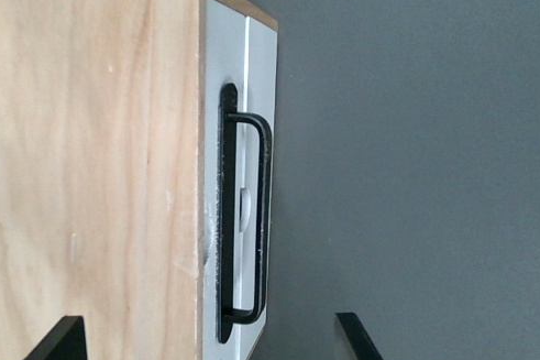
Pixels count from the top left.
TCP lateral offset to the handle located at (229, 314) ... 0.2 cm to the right.
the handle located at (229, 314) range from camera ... 34.6 cm.
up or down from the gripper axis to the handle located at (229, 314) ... Down.
